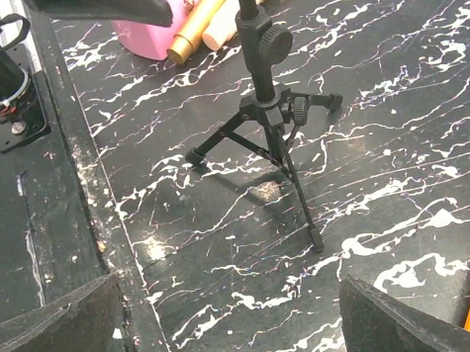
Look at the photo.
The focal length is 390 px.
**Question:** Along the line the hand is pointing, how far ahead of the fingertips does the tripod stand near (x=267, y=106) lie? A rough figure will do.
**Answer:** approx. 0.17 meters

**Question:** lateral offset of the tripod stand near (x=267, y=106) from the gripper fingers? A rough figure will do.
**Answer:** 0.03 meters right

